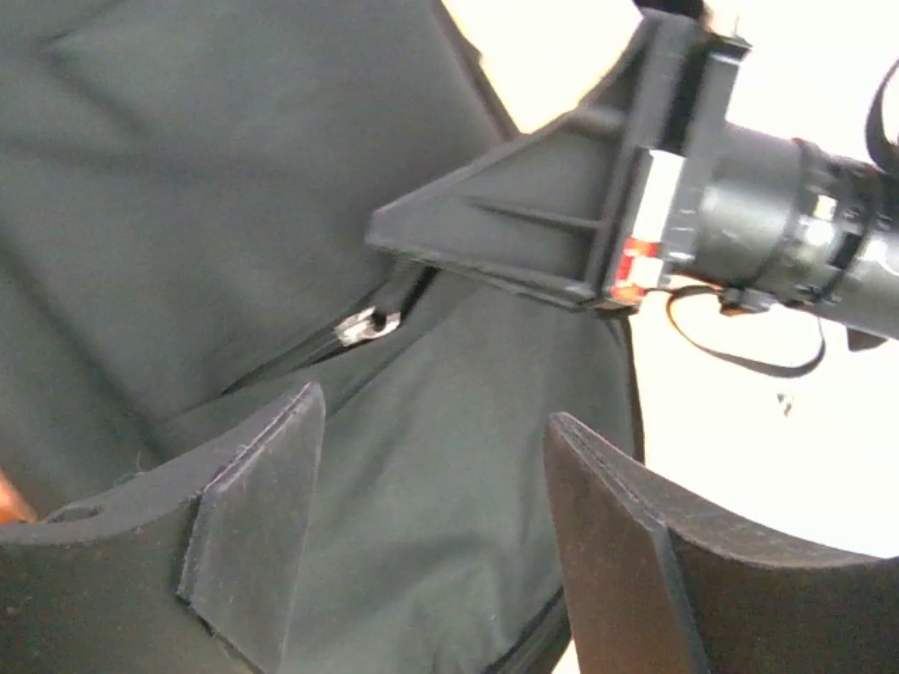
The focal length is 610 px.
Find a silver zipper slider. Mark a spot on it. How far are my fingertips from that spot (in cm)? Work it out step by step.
Where the fingertips would meet: pixel (426, 418), depth ≈ 14.9 cm
Silver zipper slider: pixel (363, 329), depth ≈ 23.2 cm
Ahead = object depth - fingertip depth = 23.2 - 14.9 = 8.3 cm
Right of the fingertips ≈ -2.5 cm
Down from the fingertips ≈ -2.4 cm
Straight-line distance = √(ahead² + right² + down²) = √(8.3² + (-2.5)² + (-2.4)²) = 9.0 cm
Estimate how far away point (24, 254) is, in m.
0.20
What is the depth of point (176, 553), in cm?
7.1
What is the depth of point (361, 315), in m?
0.23
